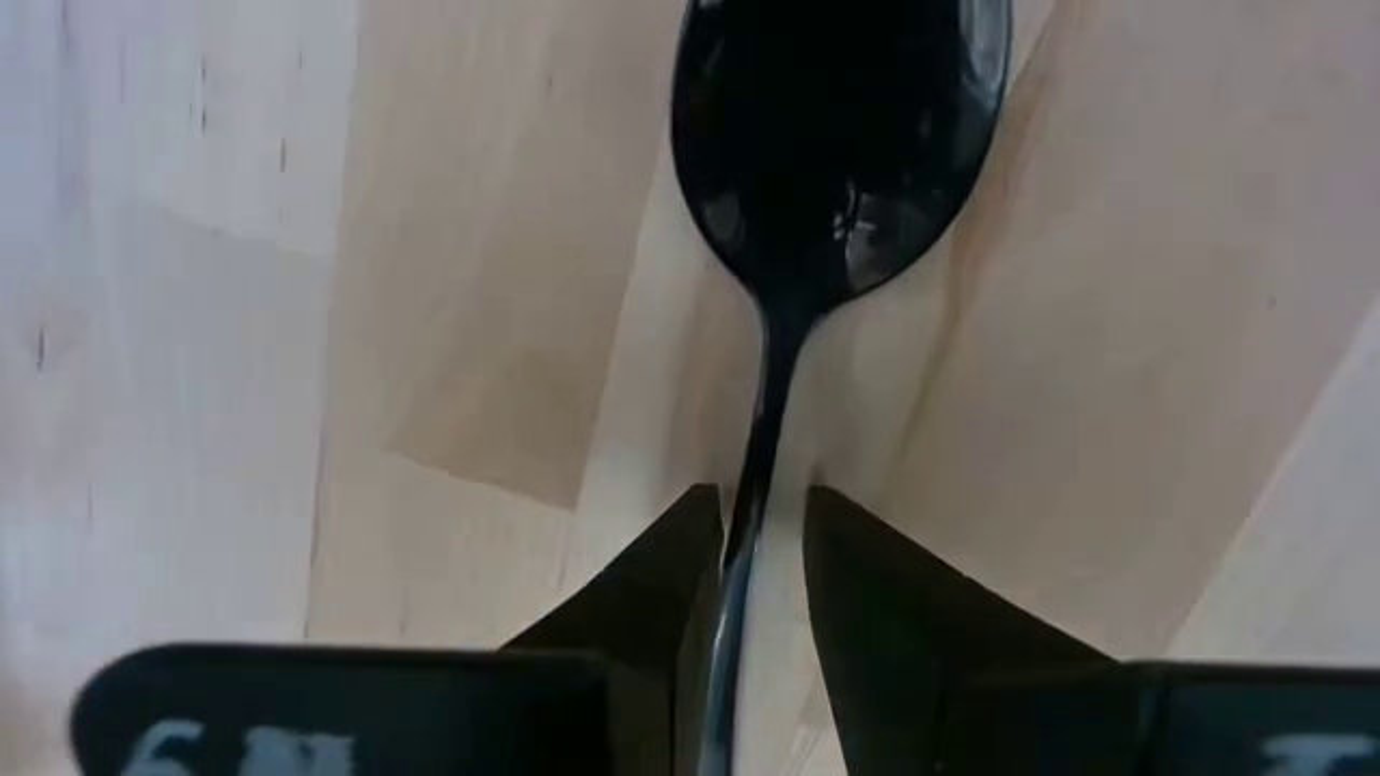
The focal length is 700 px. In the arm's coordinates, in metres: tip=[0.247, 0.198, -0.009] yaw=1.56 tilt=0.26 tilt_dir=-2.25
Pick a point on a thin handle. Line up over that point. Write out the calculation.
Thin handle: at (755, 462)
Going straight down, the gripper lands at: (760, 517)
Gap right in the picture ~ -0.001 m
Gap up in the picture ~ 0.009 m
Picture right, in the arm's axes = (cos(yaw), sin(yaw)) = (cos(1.56), sin(1.56)) = (0.011, 1.000)
Picture up, in the arm's axes = (-sin(yaw), cos(yaw)) = (-1.000, 0.011)
Move = gap right * picture right + gap up * picture up = -0.001 * (0.011, 1.000) + 0.009 * (-1.000, 0.011) = (-0.009, -0.001) m
Target = tip + move = (0.247, 0.198) + (-0.009, -0.001) = (0.238, 0.197) m
Distance to move = sqrt((-0.009)**2 + (-0.001)**2) = 0.009 m
Lined up before moving (within 0.02 m)? 0.009 < 0.02, so yes
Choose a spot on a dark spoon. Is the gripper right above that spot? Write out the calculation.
Dark spoon: at (839, 134)
Going straight down, the gripper lands at: (760, 517)
Gap right in the picture ~ 0.010 m
Gap up in the picture ~ 0.056 m
Picture right, in the arm's axes = (cos(yaw), sin(yaw)) = (cos(1.56), sin(1.56)) = (0.011, 1.000)
Picture up, in the arm's axes = (-sin(yaw), cos(yaw)) = (-1.000, 0.011)
Move = gap right * picture right + gap up * picture up = 0.010 * (0.011, 1.000) + 0.056 * (-1.000, 0.011) = (-0.056, 0.011) m
Target = tip + move = (0.247, 0.198) + (-0.056, 0.011) = (0.191, 0.209) m
Distance to move = sqrt((-0.056)**2 + 0.011**2) = 0.057 m
Lined up (within 0.02 m)? 0.057 >= 0.02, so no
